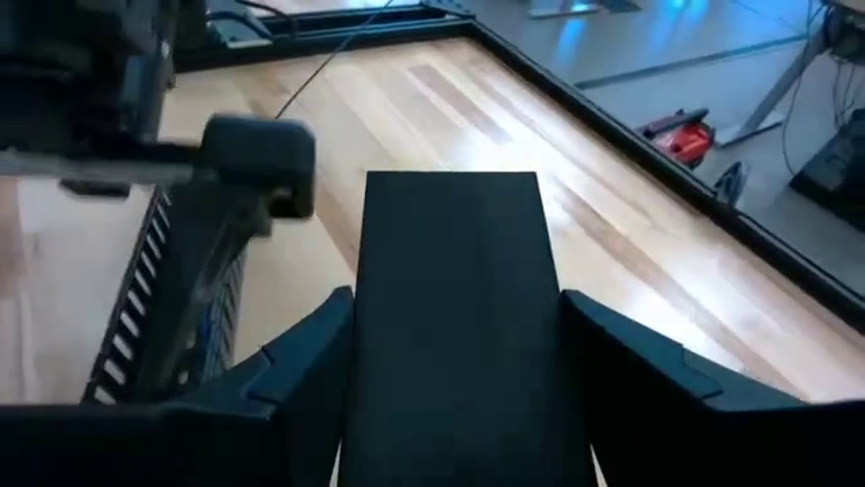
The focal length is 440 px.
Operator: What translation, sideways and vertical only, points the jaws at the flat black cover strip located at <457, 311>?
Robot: 0.5 cm to the left, 0.8 cm up.
